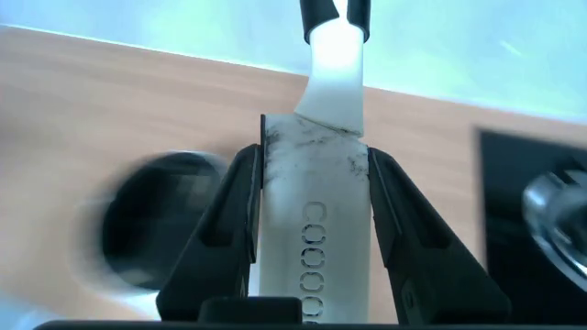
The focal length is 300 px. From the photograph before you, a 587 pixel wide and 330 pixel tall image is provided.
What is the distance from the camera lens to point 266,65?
67.0 centimetres

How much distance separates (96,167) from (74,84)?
337 mm

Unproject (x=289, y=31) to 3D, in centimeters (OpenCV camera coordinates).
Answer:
(-0.6, -26.3, 58.9)

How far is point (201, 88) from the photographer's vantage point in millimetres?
738

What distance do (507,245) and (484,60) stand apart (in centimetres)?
31.4

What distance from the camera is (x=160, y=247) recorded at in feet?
0.958

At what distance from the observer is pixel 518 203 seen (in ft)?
1.670

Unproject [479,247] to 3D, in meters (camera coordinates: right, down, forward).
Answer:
(0.296, 0.132, 0.470)

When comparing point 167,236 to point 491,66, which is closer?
point 167,236

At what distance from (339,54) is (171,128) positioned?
607 millimetres

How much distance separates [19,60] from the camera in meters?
0.870

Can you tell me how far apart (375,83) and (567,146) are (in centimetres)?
37.0

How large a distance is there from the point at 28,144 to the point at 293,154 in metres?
0.789

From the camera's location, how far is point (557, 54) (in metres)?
0.478

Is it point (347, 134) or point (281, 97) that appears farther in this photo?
point (281, 97)

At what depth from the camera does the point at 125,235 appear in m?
0.297

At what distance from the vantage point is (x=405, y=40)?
1.746ft

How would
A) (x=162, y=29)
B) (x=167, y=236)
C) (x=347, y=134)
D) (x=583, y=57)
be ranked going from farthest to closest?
1. (x=162, y=29)
2. (x=583, y=57)
3. (x=167, y=236)
4. (x=347, y=134)

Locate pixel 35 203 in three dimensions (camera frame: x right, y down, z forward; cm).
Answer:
(-48.1, 7.2, 55.5)

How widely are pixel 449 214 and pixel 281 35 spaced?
1.512 feet

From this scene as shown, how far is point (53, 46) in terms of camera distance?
0.840 metres

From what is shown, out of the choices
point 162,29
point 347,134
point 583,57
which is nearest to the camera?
point 347,134
